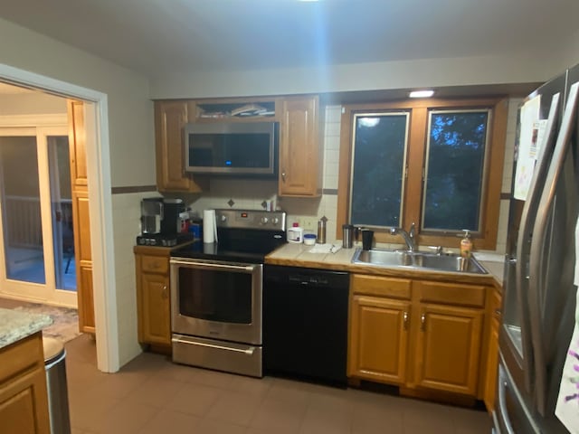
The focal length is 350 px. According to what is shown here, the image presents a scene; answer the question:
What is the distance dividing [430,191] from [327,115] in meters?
1.05

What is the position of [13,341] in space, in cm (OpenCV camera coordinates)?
(-91, 41, 116)

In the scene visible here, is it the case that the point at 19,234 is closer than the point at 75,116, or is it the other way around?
the point at 75,116

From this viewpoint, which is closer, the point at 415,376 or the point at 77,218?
the point at 415,376

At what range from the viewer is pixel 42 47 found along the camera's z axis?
2.05 meters

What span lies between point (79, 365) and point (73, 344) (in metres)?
0.44

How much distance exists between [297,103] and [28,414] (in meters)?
2.34

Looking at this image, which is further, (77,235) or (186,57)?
(77,235)

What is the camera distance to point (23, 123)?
3793 mm

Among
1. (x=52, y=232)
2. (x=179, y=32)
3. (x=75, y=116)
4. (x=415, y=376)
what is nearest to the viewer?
(x=179, y=32)

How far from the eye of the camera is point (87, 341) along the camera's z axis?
3156mm

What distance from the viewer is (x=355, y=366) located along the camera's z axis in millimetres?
2447

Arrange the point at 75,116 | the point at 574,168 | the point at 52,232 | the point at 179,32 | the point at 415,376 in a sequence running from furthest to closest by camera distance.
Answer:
the point at 52,232
the point at 75,116
the point at 415,376
the point at 179,32
the point at 574,168

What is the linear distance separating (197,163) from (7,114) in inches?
102

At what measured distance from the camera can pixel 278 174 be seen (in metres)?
2.82

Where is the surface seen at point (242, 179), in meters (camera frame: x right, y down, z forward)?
(-0.42, -0.34, 3.19)

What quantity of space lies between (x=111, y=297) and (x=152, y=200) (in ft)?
2.66

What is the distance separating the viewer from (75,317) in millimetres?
3672

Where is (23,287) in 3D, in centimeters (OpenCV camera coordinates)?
(-314, 83, 415)

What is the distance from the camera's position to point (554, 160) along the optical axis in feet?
2.69

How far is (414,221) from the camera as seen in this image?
2.85 m

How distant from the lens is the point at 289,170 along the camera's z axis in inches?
109

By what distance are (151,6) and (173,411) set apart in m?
2.32
